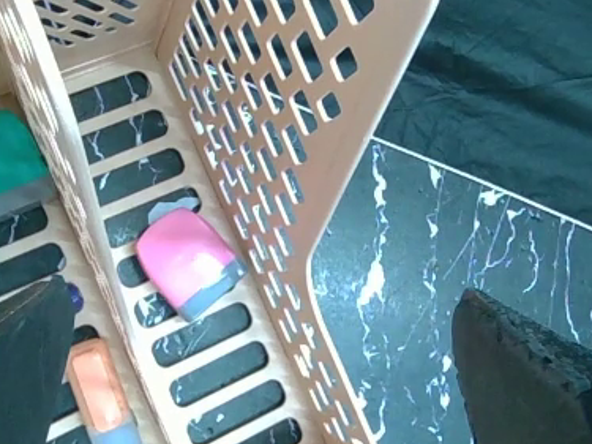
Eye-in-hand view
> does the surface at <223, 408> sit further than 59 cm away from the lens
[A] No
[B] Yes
[A]
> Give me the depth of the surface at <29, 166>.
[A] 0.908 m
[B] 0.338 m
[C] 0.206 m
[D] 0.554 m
[B]
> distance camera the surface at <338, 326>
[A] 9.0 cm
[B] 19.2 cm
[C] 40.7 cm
[C]
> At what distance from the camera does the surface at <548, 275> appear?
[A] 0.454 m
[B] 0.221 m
[A]
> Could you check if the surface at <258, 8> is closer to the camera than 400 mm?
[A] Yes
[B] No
[A]
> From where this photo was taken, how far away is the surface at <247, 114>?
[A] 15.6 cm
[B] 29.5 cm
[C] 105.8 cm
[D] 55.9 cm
[B]
